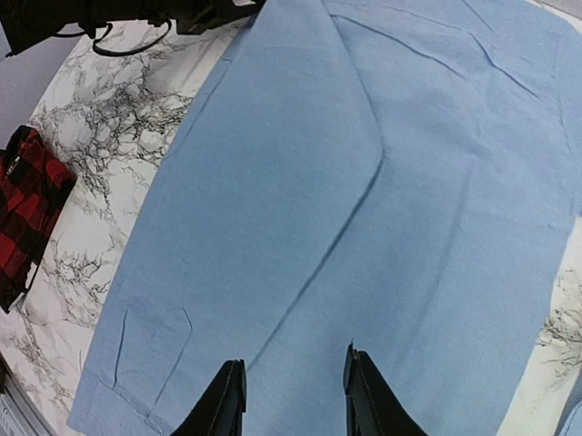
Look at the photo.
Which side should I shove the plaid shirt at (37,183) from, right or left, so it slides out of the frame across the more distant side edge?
left
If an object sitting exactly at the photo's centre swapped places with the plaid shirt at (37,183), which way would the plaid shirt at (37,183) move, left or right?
right
